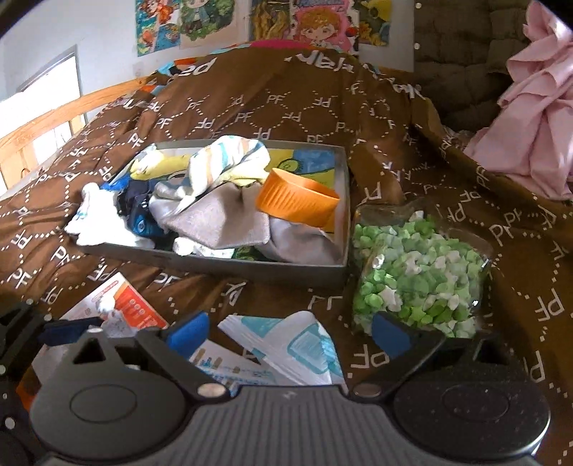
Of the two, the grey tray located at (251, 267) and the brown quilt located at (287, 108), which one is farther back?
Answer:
the brown quilt
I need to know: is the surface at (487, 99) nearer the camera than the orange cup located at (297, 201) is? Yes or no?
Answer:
no
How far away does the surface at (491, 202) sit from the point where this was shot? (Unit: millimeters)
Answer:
277 mm
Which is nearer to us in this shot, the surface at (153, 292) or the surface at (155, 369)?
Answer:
the surface at (155, 369)
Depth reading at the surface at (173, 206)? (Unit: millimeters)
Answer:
272 mm
